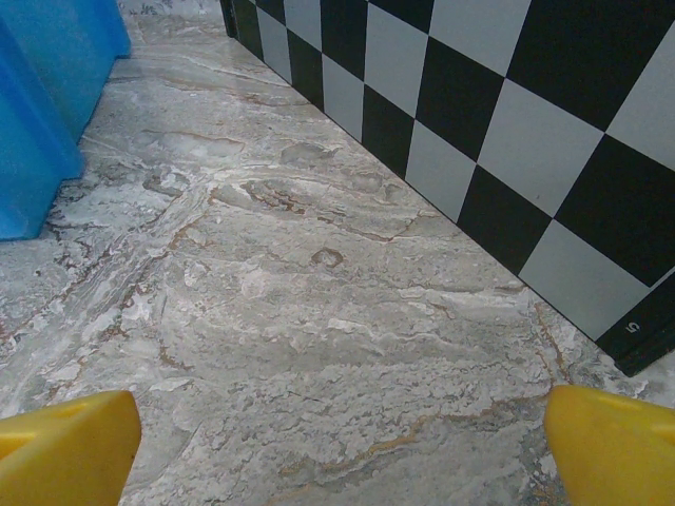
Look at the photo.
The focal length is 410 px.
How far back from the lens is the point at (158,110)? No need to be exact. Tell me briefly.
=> The range from the camera to the point at (158,110) is 27 cm.
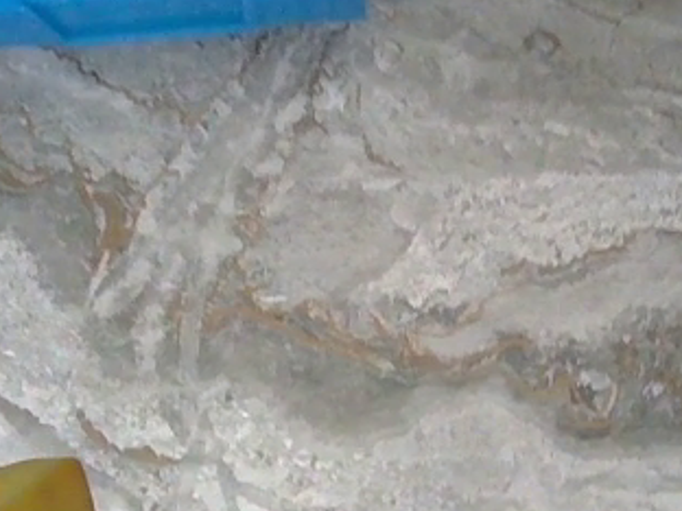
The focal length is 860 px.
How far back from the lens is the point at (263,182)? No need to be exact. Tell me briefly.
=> The range from the camera to the point at (263,182) is 32 cm.
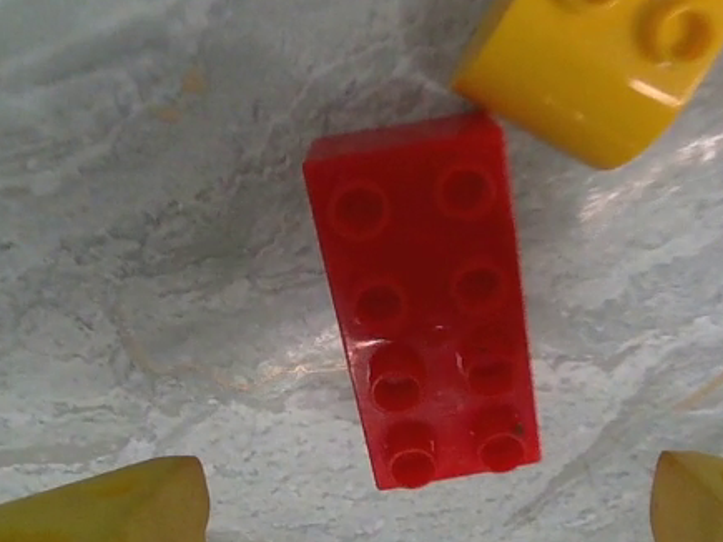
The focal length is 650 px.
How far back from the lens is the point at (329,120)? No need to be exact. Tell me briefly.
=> The range from the camera to the point at (329,120) is 12 cm.
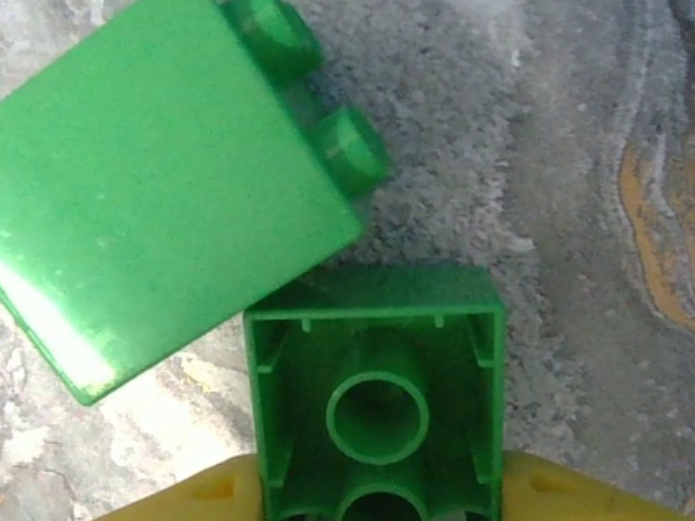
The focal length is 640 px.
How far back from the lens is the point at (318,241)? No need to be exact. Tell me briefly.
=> The range from the camera to the point at (318,241) is 7 cm.
